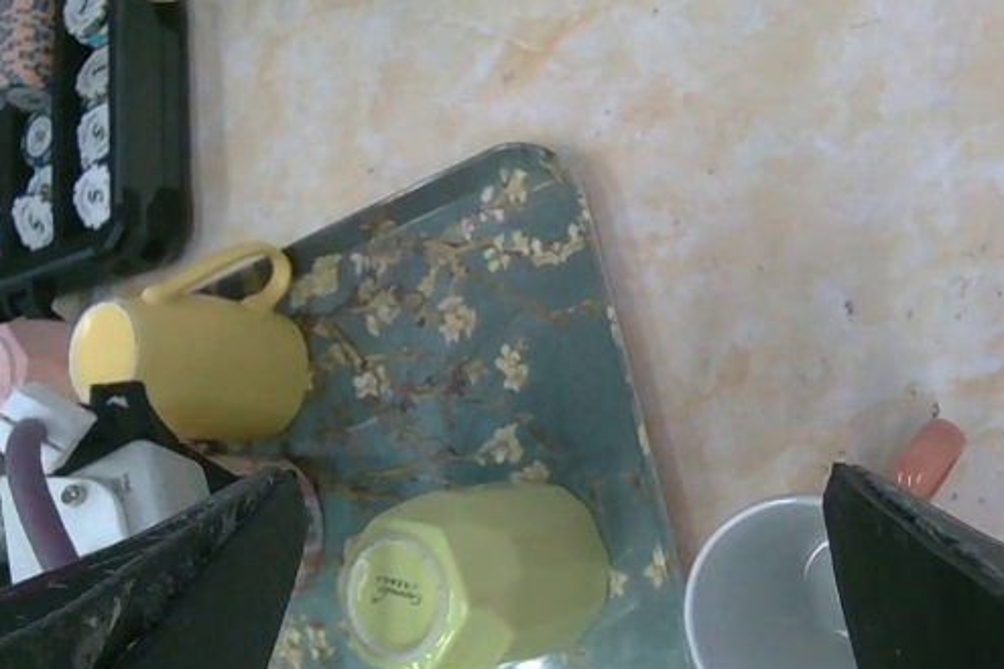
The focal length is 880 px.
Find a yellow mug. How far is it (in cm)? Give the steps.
Position in the image: (216, 358)
Endpoints: (72, 375), (300, 332)
Size in the image = √((300 - 72)² + (375 - 332)²) = 232 px
True size ≈ 11.8 cm
Depth = focal length × true size / size in the image = 880 × 11.8 / 232 = 44.8 cm
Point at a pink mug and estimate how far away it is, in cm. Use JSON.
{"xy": [19, 354], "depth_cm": 46.0}
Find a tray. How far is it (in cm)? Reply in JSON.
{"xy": [450, 308], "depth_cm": 47.4}
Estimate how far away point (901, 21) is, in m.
0.388
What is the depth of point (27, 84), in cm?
56.2
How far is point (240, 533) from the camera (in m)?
0.119
